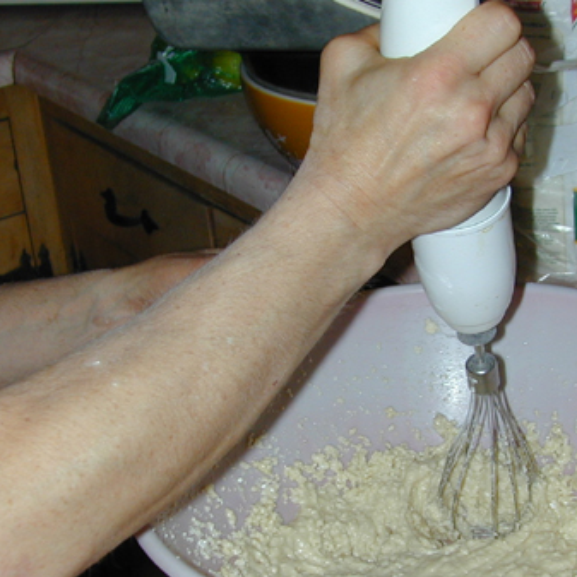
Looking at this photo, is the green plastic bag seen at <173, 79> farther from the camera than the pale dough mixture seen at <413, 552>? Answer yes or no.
yes
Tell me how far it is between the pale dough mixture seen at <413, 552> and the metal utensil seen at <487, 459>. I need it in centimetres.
approximately 8.5 cm
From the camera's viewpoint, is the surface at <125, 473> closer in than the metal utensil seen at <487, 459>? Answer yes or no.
yes
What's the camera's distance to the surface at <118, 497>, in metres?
approximately 0.607 m
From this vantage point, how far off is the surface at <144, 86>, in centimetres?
approximately 123.0 cm
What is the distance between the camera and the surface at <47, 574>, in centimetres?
approximately 59.9 cm
